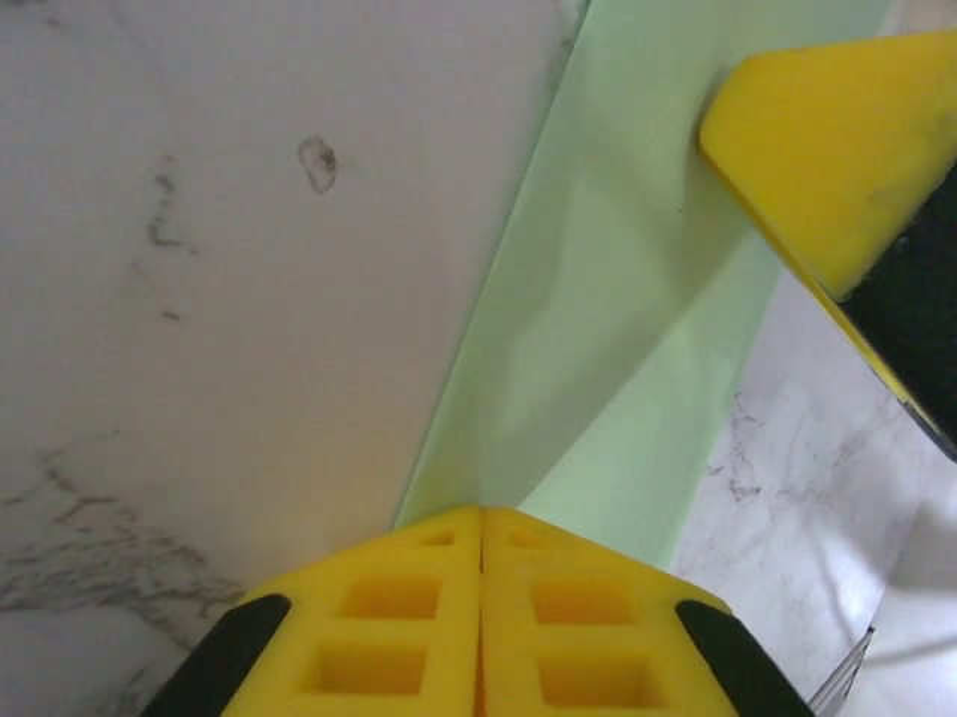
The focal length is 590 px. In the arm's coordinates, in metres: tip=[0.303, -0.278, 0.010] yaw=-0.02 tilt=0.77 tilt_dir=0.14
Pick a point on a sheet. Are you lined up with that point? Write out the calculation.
Sheet: pixel (628, 299)
Going straight down, the gripper lands at: (482, 537)
Offset right in the image ≈ 0.033 m
Offset up in the image ≈ 0.034 m
Image right, in the arm's axes = (cos(yaw), sin(yaw)) = (cos(-0.02), sin(-0.02)) = (1.000, -0.020)
Image up, in the arm's axes = (-sin(yaw), cos(yaw)) = (0.020, 1.000)
Move = offset right · image right + offset up · image up = 0.033 · (1.000, -0.020) + 0.034 · (0.020, 1.000) = (0.034, 0.033) m
New position = tip + move = (0.303, -0.278) + (0.034, 0.033) = (0.337, -0.245) m
Distance to move = √(0.034² + 0.033²) = 0.047 m
Lined up (within 0.02 m)? 0.047 ≥ 0.02, so no
